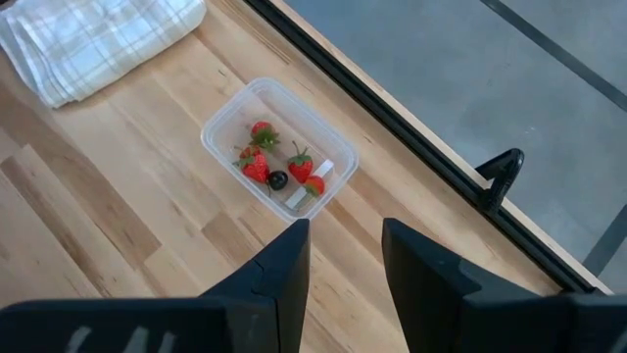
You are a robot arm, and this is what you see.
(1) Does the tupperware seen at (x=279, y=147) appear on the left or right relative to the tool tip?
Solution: left
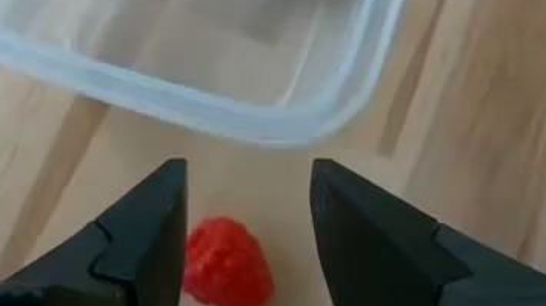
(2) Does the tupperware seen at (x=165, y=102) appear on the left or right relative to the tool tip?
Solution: left
